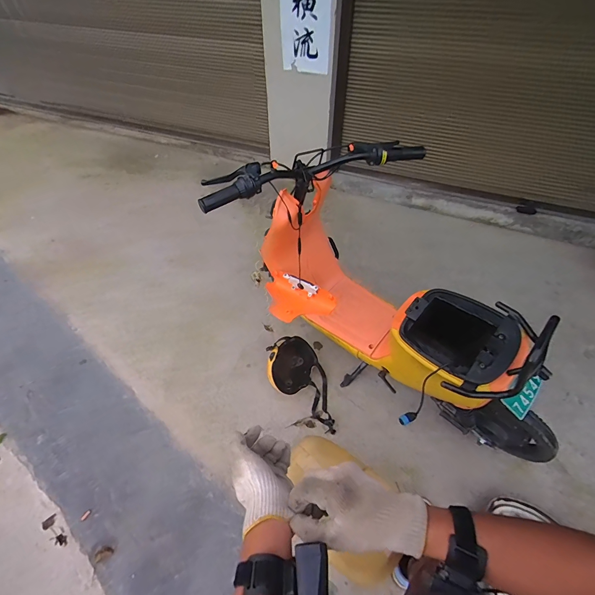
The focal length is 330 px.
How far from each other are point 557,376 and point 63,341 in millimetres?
2379

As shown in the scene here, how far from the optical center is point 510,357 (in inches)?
37.29

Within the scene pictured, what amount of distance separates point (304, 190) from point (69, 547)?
141.5 cm

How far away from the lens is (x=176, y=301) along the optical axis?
71.47 inches

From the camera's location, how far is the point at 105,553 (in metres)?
1.10

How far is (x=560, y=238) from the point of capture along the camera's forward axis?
2.27m

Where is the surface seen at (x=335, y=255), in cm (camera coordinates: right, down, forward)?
(17.4, -19.3, 151.1)

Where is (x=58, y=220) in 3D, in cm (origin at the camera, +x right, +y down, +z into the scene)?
(-152.2, -49.1, 208.7)

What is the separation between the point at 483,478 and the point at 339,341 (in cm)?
75.9

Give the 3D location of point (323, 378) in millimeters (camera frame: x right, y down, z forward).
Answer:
(121, 374, 1506)

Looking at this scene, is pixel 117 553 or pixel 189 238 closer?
pixel 117 553

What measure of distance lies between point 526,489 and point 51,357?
2113mm

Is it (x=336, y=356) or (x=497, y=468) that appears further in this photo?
(x=336, y=356)

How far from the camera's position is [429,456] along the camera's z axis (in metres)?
1.31

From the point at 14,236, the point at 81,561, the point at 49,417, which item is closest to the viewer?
the point at 81,561

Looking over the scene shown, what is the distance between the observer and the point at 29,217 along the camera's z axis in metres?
2.13

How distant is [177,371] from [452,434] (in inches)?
48.83

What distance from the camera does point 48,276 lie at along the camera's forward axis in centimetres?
185.0

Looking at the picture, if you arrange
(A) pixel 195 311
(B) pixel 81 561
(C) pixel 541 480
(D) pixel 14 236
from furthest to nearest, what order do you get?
(D) pixel 14 236 → (A) pixel 195 311 → (C) pixel 541 480 → (B) pixel 81 561

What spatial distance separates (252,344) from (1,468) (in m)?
1.08

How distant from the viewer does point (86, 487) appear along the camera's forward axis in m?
1.23

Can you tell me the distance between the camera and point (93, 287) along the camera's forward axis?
1.83 meters

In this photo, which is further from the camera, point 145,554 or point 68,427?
point 68,427
